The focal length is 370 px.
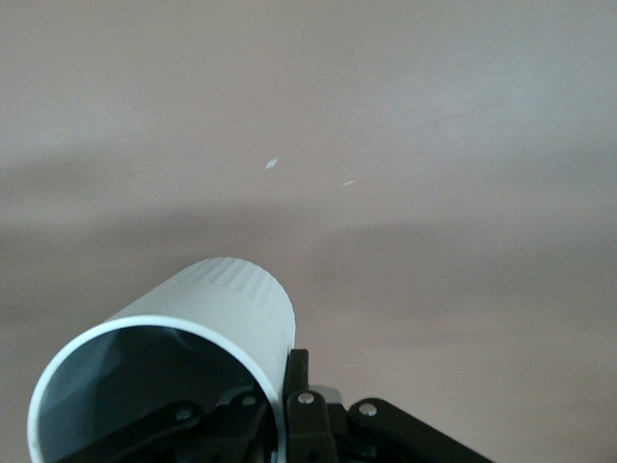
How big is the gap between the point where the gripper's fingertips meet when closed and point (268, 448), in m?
0.045

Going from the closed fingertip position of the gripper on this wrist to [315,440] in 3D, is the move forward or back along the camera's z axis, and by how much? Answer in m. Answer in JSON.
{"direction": "back", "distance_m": 0.073}

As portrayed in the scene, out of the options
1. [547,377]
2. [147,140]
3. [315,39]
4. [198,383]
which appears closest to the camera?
[198,383]

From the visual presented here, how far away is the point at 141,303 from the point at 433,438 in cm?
10.5

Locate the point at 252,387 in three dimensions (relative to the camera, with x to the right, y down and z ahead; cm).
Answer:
(-2.0, 5.2, 12.5)

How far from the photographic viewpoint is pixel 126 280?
343 millimetres

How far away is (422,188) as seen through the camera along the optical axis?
31.3cm

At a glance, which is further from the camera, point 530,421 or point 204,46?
point 530,421

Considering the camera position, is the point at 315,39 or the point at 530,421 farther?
the point at 530,421

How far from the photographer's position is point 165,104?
1.013ft

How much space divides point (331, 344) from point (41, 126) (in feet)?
1.044

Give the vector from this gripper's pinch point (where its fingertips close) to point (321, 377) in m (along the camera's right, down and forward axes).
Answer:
(0.021, 0.077, 0.189)

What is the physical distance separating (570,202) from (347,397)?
26.2 cm

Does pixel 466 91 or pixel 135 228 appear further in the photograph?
pixel 135 228

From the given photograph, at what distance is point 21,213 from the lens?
0.334 meters

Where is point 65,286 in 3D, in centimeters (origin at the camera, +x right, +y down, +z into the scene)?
(-23.1, 5.1, 34.7)

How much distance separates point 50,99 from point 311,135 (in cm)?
22.3

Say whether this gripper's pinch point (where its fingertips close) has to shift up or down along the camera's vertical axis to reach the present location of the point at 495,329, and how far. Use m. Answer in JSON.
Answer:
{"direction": "down", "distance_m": 0.027}

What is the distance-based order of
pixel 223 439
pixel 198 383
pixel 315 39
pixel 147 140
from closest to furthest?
pixel 223 439
pixel 198 383
pixel 315 39
pixel 147 140

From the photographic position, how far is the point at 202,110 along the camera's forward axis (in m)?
0.310

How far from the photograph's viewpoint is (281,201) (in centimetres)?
32.2

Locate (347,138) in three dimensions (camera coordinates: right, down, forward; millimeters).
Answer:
(30, -78, 308)

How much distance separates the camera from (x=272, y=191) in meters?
0.321

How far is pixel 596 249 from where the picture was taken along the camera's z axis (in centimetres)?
31.3

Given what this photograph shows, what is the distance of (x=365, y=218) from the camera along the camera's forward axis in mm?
321

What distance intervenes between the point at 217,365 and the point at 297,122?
0.198 meters

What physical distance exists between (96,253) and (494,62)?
375mm
